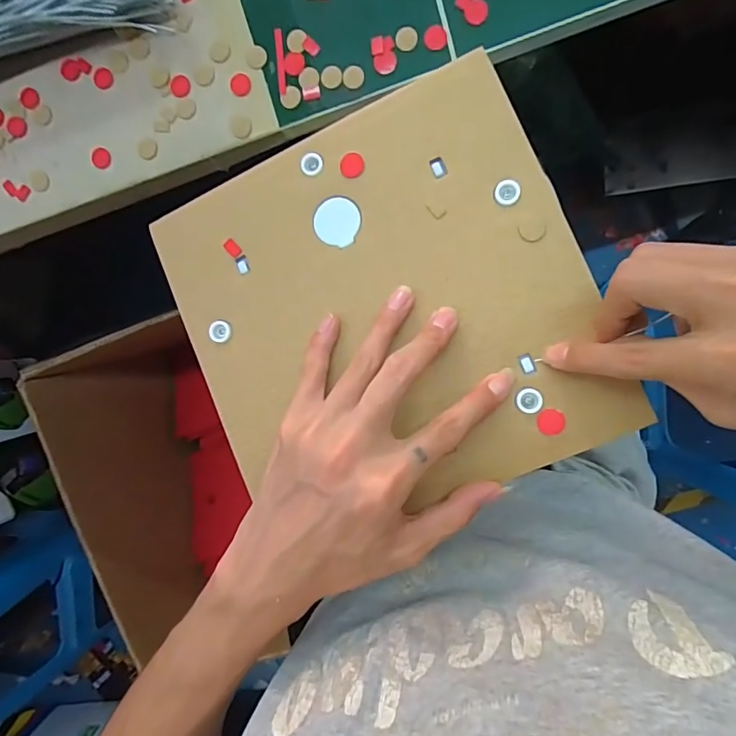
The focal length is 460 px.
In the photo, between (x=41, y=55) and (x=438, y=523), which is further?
(x=41, y=55)

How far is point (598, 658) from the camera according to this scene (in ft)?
0.60

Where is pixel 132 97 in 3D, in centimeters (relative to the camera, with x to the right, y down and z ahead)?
(-15.8, -18.2, 30.8)

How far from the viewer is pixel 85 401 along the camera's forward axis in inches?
28.31

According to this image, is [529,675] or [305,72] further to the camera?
[305,72]

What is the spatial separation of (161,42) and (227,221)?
14.7cm

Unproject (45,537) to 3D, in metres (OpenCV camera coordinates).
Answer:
(-0.739, 0.389, 1.048)

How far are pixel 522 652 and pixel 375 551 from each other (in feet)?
0.25

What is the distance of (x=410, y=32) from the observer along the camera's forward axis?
28.5 centimetres

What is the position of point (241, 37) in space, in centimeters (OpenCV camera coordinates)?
(-8.2, -21.5, 29.7)

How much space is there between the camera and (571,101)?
751mm

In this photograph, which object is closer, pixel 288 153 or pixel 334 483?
pixel 334 483

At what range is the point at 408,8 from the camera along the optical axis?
11.20 inches

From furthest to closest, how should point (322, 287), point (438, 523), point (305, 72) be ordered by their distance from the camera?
point (305, 72) > point (322, 287) > point (438, 523)

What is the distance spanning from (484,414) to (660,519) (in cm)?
15.7

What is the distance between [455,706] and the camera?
0.595ft

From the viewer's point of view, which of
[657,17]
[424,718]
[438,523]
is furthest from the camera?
[657,17]

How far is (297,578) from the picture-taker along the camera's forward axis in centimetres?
21.6

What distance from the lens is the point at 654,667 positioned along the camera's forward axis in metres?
0.17

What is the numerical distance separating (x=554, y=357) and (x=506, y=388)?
28mm

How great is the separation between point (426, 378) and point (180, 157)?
0.23 m

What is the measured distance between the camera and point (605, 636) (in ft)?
0.65

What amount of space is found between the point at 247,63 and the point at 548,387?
27.7 cm
